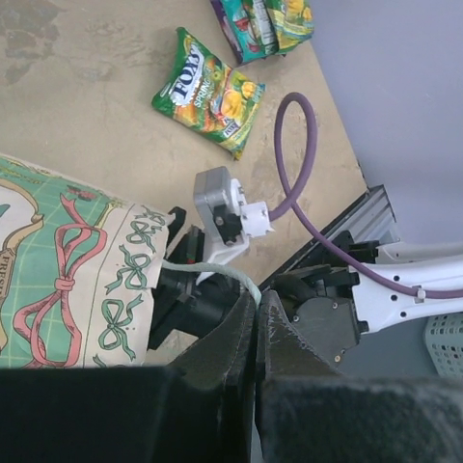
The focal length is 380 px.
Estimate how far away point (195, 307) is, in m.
0.280
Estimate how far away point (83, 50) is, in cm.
44.7
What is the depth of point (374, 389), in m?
0.034
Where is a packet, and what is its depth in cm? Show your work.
Location: (205, 95)
Endpoints: (172, 70), (254, 120)
Span in pixels = √((254 - 172)² + (120 - 70)²) = 96 px
Physical span ≈ 13.4 cm
Distance from the camera = focal length × physical span / span in pixels = 380 × 13.4 / 96 = 53.0 cm
